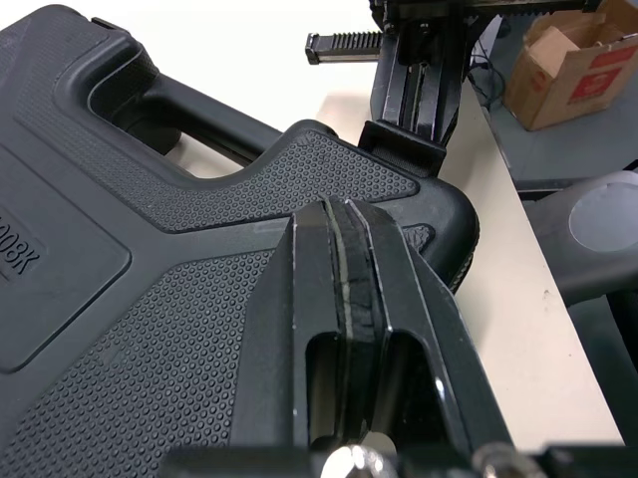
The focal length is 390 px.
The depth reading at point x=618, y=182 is 29.8 cm.
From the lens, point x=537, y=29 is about 89.2 cm away.
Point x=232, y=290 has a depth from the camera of 9.5 cm.
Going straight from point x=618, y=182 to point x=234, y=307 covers 33.0 cm.
